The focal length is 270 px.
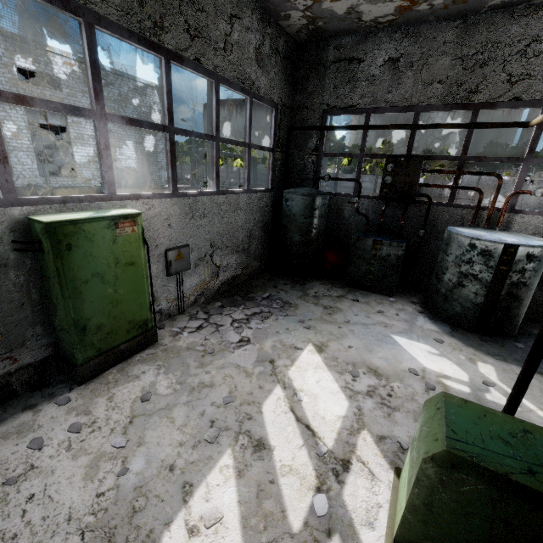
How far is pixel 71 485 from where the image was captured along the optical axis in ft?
9.34

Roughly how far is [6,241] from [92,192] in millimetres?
22365

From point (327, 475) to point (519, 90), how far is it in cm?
877

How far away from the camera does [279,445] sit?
3414mm

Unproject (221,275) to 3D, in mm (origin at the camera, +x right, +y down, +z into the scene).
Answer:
(-1372, 104, 7379)

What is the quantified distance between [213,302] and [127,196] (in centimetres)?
324

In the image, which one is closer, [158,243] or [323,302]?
[158,243]

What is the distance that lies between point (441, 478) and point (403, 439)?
63.8 inches

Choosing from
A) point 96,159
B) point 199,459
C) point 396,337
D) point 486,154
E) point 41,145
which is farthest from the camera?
point 486,154

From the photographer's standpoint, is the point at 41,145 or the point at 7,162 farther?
the point at 41,145

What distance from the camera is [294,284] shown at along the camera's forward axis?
8367 mm

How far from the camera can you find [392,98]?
7.43 metres

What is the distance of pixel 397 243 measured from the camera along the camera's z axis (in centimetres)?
742

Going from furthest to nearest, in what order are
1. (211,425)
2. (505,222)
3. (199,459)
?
1. (505,222)
2. (211,425)
3. (199,459)

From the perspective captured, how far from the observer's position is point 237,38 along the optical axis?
6016mm

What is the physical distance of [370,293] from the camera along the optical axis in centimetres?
805

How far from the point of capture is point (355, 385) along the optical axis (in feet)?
14.7

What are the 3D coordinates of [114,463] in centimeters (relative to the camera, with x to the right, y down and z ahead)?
(-179, 218, 308)

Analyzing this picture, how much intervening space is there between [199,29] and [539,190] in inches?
319

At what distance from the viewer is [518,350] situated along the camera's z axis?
5.71 metres

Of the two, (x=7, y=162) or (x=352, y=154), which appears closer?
(x=7, y=162)

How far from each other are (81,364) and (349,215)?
25.9ft

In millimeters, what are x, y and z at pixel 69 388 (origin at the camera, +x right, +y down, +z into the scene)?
(-3012, 1744, 4059)
